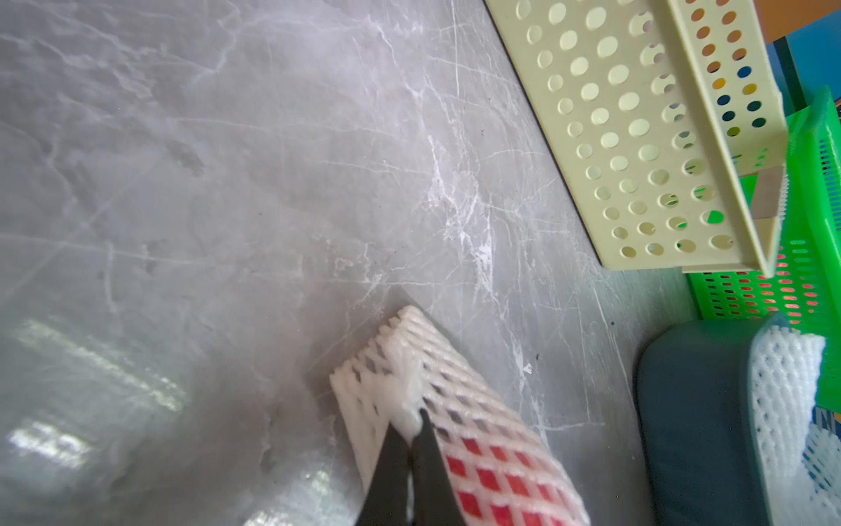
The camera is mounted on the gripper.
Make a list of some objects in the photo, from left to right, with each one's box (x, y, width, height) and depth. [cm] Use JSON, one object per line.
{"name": "beige perforated plastic basket", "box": [487, 0, 301, 274], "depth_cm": 15.3}
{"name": "dark gray plastic bin", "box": [636, 315, 152, 211], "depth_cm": 19.9}

